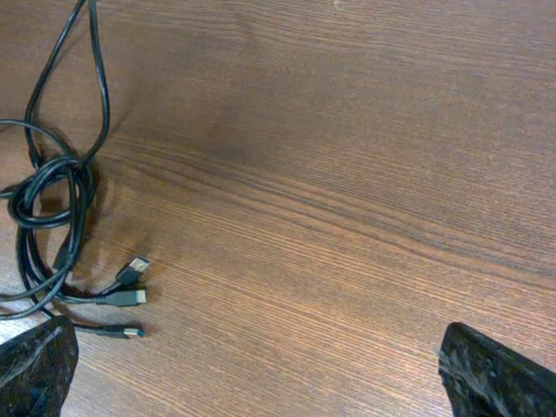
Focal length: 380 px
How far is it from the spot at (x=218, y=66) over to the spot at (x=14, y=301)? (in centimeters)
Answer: 30.1 centimeters.
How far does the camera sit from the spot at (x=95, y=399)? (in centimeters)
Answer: 30.8 centimeters.
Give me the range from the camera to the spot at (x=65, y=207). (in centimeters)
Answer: 36.1 centimeters.
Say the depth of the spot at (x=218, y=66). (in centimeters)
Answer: 37.7 centimeters.
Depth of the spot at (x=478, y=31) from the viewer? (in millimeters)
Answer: 341 millimeters.
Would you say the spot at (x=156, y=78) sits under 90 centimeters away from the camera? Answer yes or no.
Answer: Yes.
